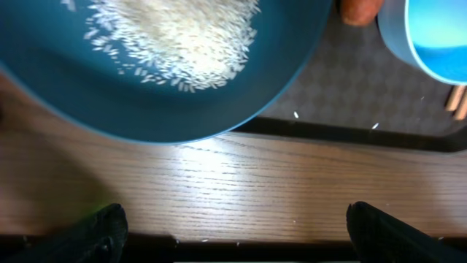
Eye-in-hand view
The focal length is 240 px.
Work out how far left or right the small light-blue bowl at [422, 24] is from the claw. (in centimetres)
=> Right by 15.1 centimetres
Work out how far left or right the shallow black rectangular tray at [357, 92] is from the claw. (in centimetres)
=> Right by 10.9 centimetres
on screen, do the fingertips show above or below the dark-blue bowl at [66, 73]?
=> Below
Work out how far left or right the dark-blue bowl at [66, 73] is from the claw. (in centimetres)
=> Left by 11.4 centimetres
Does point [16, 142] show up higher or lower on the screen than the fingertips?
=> Higher
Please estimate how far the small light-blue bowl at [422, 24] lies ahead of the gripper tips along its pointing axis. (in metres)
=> Approx. 0.138 metres
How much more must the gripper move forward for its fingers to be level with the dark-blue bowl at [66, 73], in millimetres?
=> Approx. 90 millimetres
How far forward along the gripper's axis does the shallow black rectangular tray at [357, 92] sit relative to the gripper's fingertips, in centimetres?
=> Approx. 13.2 centimetres
